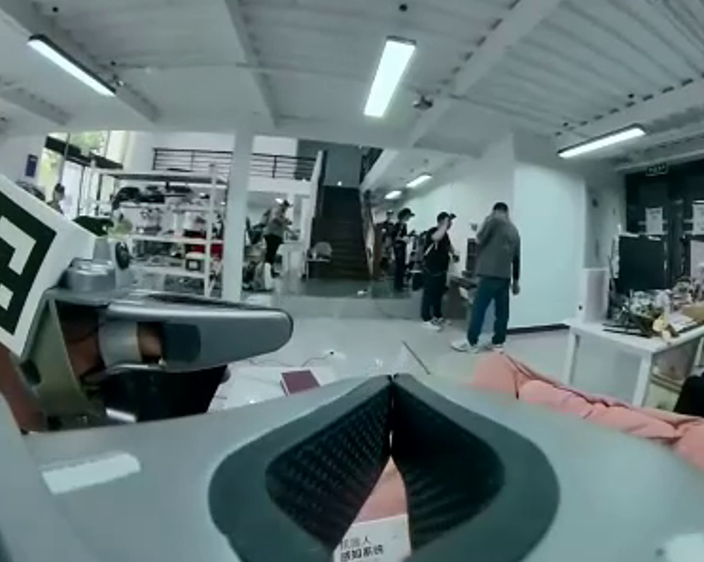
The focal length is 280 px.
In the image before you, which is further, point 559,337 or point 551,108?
point 559,337

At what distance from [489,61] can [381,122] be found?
2.041 meters

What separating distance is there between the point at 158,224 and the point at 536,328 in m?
5.142

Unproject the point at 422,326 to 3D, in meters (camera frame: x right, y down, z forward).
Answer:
(0.900, 0.600, 3.637)

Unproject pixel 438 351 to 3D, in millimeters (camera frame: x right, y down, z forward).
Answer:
(878, 748, 2903)

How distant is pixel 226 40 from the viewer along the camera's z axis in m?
1.921

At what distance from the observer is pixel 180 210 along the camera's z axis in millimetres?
3292

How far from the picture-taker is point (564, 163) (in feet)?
9.986

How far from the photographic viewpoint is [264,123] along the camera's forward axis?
3661mm

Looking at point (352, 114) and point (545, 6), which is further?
point (352, 114)

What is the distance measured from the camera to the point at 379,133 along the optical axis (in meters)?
3.714

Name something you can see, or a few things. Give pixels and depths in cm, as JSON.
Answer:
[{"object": "book", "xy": [301, 379], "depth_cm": 138.9}]

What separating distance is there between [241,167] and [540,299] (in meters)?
4.394

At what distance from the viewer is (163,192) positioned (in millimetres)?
3372

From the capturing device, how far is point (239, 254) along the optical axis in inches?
153.14

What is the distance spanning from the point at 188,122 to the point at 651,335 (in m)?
5.345

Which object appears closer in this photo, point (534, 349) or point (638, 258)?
point (638, 258)

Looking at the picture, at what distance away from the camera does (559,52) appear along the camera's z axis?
1460 millimetres
